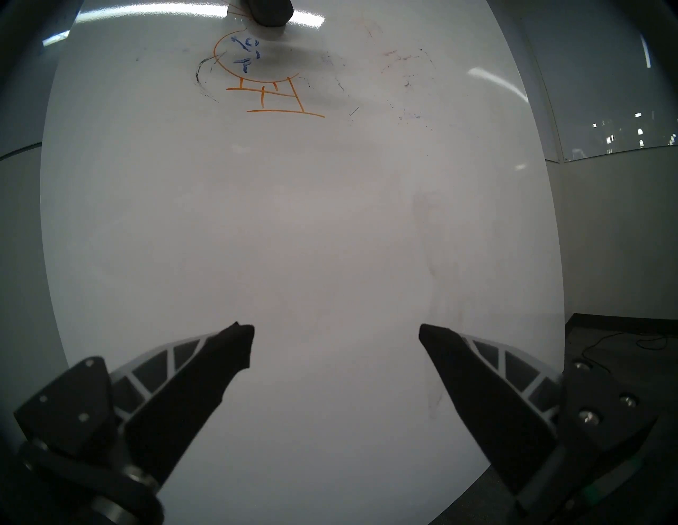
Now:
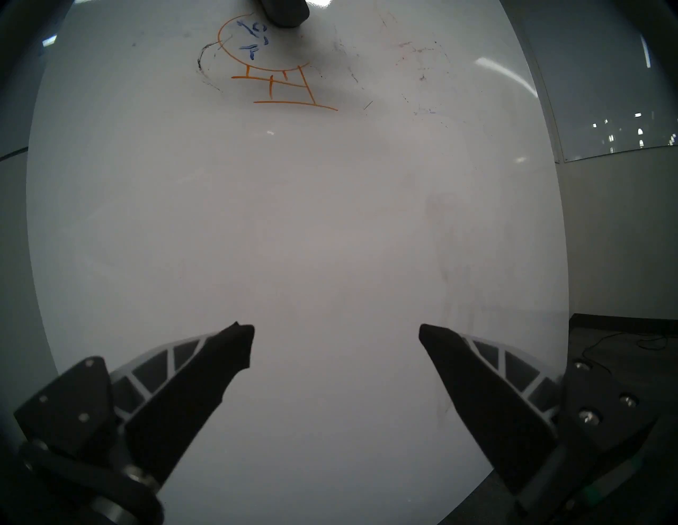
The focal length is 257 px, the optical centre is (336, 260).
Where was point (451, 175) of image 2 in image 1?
[438, 178]
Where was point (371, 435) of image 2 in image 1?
[365, 431]
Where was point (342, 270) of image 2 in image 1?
[333, 270]
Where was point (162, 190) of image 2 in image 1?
[160, 195]
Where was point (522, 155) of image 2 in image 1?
[510, 157]
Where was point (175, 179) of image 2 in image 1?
[173, 185]
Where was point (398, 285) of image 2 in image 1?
[388, 284]
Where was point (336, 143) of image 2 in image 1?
[325, 149]
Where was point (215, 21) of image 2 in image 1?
[208, 35]
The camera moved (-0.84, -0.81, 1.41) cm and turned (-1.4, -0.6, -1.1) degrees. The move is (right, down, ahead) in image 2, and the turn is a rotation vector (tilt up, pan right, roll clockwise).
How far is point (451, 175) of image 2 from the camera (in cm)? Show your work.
Match in image 1: (438, 178)
Lens distortion: small
With the camera's turn undone = (438, 178) rotated by (1.4, 0.6, 1.1) degrees = (444, 173)
Shift in x = 444 - 451 = -7 px, too small to triangulate
Depth by eye ≈ 43.1 cm
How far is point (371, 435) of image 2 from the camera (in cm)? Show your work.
Match in image 1: (365, 431)
Lens distortion: too large to triangulate
Depth by eye ≈ 32.3 cm
